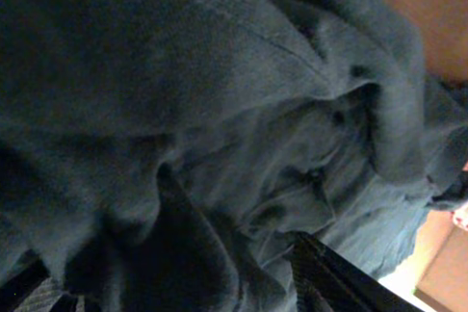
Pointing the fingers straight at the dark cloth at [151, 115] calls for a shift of 0.9 centimetres left and 4.4 centimetres up.
